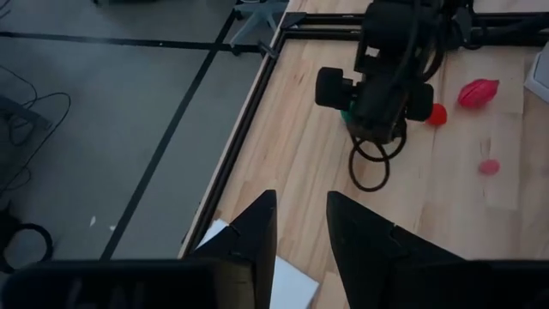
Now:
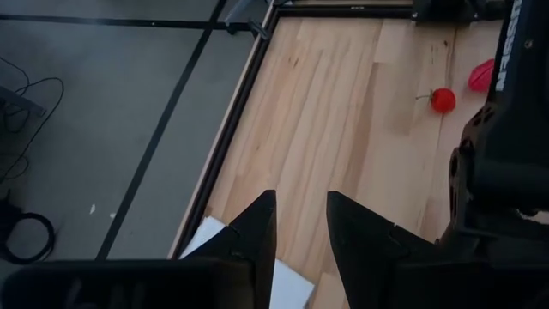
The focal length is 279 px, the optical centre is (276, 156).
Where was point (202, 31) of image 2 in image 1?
[207, 52]
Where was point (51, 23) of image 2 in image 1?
[62, 42]
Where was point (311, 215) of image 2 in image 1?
[315, 218]
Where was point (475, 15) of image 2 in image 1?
[465, 40]
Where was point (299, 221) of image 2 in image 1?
[304, 223]
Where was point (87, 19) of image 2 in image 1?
[96, 38]
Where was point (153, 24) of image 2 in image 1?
[160, 44]
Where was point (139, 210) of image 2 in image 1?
[139, 223]
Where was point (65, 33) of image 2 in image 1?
[75, 50]
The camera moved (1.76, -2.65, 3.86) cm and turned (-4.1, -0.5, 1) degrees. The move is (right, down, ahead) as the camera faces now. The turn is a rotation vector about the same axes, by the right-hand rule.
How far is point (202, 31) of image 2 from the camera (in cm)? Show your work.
Match in image 1: (207, 52)
Lens distortion: small
Without the rotation = (207, 52) rotated by (4.1, 0.5, -1) degrees = (206, 30)
Parallax in x = 206 - 202 = 4 px, too small to triangulate
Depth by eye ≈ 204.6 cm
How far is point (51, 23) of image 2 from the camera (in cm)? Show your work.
Match in image 1: (62, 42)
Lens distortion: small
Without the rotation = (62, 42) rotated by (4.1, 0.5, -1) degrees = (57, 23)
Parallax in x = 57 - 51 = 6 px, too small to triangulate
Depth by eye ≈ 264.8 cm
